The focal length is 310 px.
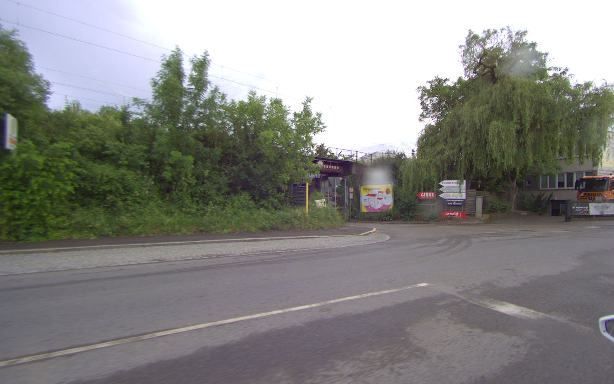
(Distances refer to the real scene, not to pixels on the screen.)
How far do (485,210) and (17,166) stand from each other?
3042 centimetres

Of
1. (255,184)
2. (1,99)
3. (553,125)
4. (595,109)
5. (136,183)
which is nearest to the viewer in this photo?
(1,99)

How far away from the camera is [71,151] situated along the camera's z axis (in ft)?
34.8

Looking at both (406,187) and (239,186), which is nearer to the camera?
(239,186)

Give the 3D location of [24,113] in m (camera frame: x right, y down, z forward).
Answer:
(-8.60, -2.36, 9.52)

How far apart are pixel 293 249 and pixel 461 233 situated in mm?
7356

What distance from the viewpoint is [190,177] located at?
13.5 metres

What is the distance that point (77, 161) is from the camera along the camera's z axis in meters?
10.9

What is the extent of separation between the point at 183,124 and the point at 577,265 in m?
14.2

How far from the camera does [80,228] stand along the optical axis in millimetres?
10179

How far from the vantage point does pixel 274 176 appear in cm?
1564

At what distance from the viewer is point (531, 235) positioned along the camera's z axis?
12098 mm

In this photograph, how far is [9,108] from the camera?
909 centimetres

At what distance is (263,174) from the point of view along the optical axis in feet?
49.8

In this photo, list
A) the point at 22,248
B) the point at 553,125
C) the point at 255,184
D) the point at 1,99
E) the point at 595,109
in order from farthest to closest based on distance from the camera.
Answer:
the point at 553,125 → the point at 595,109 → the point at 255,184 → the point at 1,99 → the point at 22,248

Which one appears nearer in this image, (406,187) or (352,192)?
(406,187)

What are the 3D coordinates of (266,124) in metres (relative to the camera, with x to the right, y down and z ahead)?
(-2.20, -3.41, 16.08)

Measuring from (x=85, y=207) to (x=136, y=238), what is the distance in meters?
3.02

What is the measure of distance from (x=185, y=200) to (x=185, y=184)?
2.48 ft

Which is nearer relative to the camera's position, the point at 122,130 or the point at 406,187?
the point at 122,130

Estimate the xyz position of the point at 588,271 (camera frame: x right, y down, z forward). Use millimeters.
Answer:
(5486, 1461, 6183)

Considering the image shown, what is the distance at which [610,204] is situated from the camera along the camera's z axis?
2347cm

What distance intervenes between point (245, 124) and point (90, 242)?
366 inches
